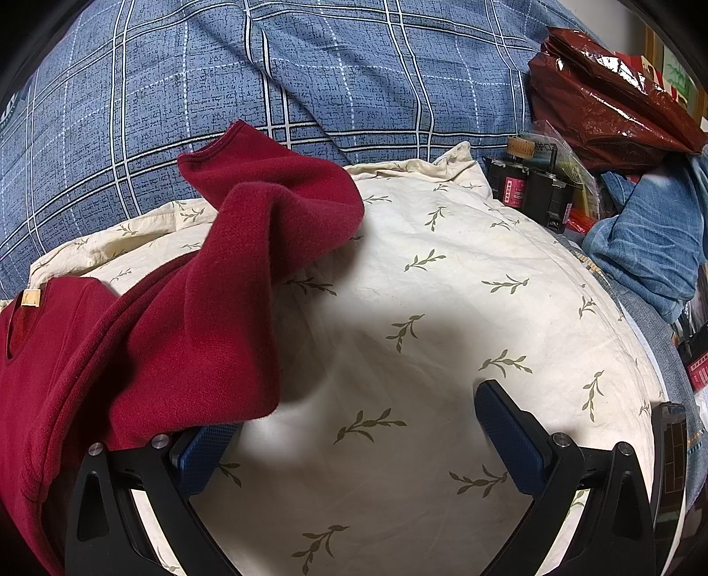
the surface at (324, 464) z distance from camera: 86 mm
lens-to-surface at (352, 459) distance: 88 mm
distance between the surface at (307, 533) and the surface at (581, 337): 157 mm
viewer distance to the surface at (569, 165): 201 mm
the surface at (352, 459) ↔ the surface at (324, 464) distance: 10 mm
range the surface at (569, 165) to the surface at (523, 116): 92 mm
